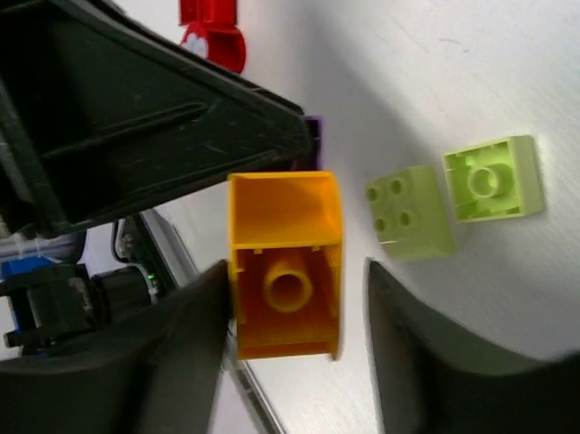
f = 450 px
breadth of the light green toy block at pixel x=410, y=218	36 mm.
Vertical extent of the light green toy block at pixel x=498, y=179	23 mm.
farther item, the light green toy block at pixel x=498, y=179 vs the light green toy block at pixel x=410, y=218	The light green toy block at pixel x=410, y=218.
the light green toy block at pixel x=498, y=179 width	36 mm.
